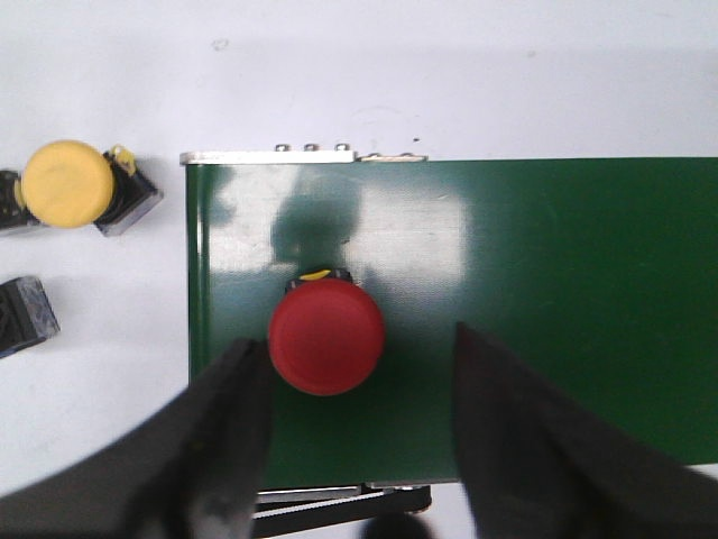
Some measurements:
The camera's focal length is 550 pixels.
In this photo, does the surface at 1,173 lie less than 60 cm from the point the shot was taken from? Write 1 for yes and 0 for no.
1

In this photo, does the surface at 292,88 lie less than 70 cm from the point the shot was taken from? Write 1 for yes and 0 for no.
1

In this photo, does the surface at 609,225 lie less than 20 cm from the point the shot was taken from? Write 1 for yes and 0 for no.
0

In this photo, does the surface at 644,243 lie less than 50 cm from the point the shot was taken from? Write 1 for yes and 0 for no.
1

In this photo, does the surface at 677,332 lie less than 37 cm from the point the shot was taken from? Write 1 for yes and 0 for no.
1

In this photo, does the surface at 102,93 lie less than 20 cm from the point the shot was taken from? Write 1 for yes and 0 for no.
0

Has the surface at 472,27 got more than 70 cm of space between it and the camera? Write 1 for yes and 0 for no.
0

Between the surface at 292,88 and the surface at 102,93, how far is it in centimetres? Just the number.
10.5

